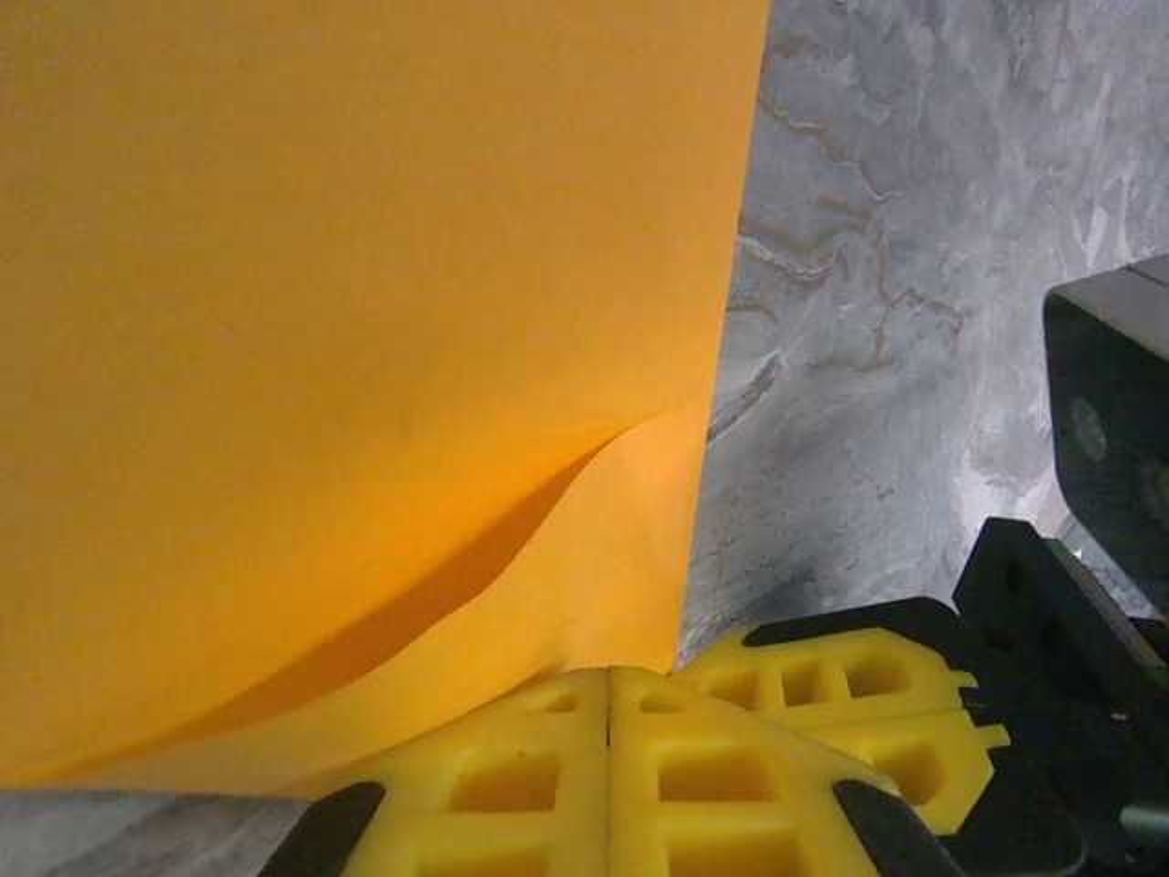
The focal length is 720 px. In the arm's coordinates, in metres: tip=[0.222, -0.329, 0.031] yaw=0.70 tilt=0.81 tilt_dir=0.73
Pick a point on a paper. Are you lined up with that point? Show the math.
Paper: pixel (366, 327)
Spot straight below the gripper: (534, 660)
Offset right in the image ≈ -0.017 m
Offset up in the image ≈ 0.051 m
Image right, in the arm's axes = (cos(yaw), sin(yaw)) = (cos(0.70), sin(0.70)) = (0.765, 0.644)
Image up, in the arm's axes = (-sin(yaw), cos(yaw)) = (-0.644, 0.765)
Move = offset right · image right + offset up · image up = -0.017 · (0.765, 0.644) + 0.051 · (-0.644, 0.765) = (-0.046, 0.028) m
New position = tip + move = (0.222, -0.329) + (-0.046, 0.028) = (0.176, -0.301) m
Length of the move = √((-0.046)² + 0.028²) = 0.054 m
Lined up (within 0.02 m)? 0.054 ≥ 0.02, so no
